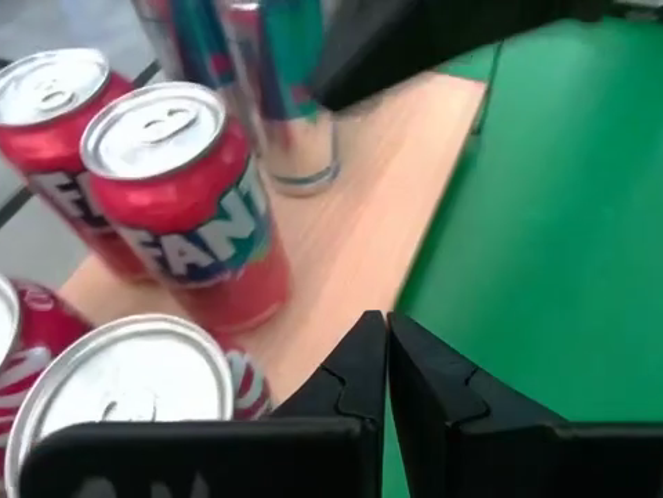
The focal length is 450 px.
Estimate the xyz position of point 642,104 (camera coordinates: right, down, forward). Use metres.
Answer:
(0.286, -0.133, 0.400)

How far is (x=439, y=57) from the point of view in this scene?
0.382ft

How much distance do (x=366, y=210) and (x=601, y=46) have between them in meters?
0.36

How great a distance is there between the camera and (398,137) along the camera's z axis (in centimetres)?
33.7

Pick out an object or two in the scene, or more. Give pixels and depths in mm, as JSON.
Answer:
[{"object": "light-wood shelf board", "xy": [352, 208], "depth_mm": 298}]

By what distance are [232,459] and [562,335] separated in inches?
11.56

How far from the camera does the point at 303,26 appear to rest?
8.70 inches

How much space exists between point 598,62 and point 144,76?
5.968ft

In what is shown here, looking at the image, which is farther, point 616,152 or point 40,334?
point 616,152

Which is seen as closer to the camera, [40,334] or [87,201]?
[40,334]

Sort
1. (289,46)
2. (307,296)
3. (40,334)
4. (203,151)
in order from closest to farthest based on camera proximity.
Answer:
(40,334) < (203,151) < (289,46) < (307,296)

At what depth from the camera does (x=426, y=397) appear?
0.227ft

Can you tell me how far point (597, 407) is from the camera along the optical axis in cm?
25.1

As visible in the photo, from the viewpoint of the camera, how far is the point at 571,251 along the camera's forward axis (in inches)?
12.56

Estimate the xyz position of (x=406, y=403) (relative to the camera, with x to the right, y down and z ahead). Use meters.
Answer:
(0.014, 0.028, 0.081)

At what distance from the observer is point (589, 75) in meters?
0.43

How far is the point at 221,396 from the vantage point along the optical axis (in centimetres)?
10.9

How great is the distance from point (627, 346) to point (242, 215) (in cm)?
25.1
